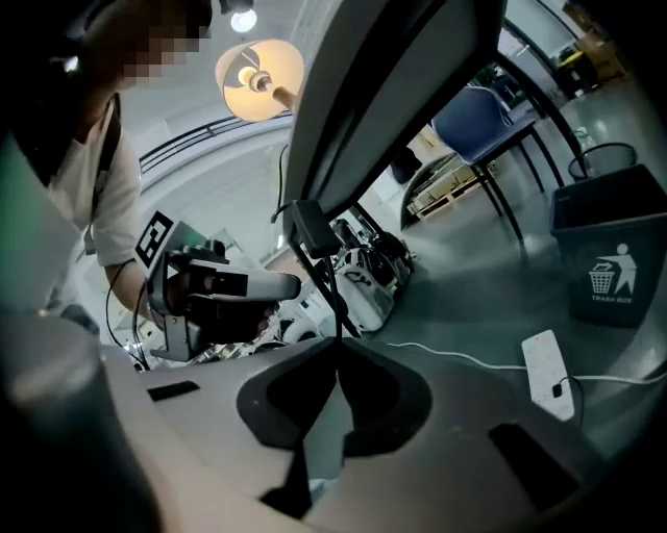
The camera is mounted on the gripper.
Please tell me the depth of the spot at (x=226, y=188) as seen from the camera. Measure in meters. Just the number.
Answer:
2.314
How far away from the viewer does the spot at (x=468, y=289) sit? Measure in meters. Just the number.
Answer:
0.579
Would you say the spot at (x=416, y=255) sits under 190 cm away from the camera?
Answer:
yep
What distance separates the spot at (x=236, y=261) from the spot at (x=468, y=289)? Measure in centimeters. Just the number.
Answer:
194.1
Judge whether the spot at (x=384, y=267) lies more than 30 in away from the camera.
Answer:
yep
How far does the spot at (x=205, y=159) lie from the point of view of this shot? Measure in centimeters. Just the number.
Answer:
151.6
